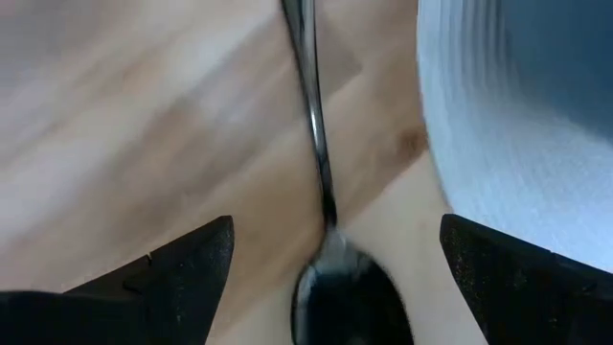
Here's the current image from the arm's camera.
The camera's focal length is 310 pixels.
Input: What lateral offset separates the spoon at [329, 208] from the gripper's fingertips? Use m. Reply in plain English.
Output: Approximately 0.002 m to the left.
Input: Tool tip moves 0.04 m along its heading. Still short of the spoon at [329, 208] afterwards?
Output: no
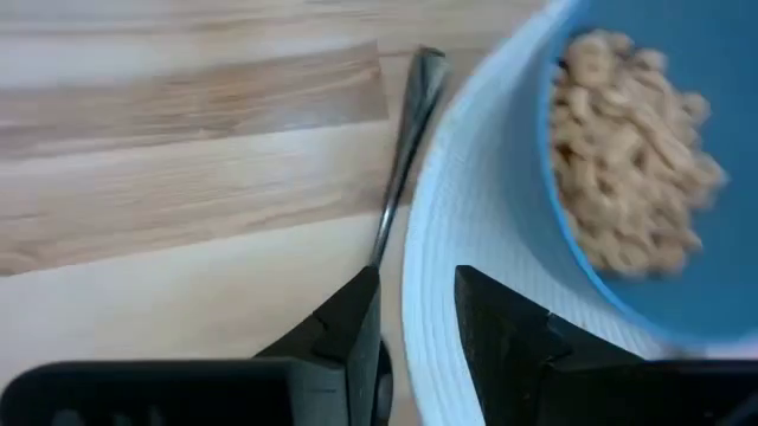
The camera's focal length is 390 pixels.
Input: Tool tip moves 0.07 m along its heading. Still short of the metal spoon at [403, 154] afterwards?
Output: yes
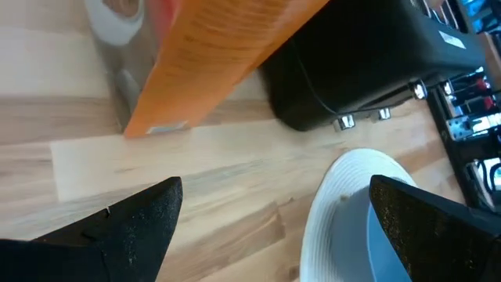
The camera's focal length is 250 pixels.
Input: Tool tip moves 0.09 m along its heading. Still short of the plate at [344, 204] afterwards?
Output: yes
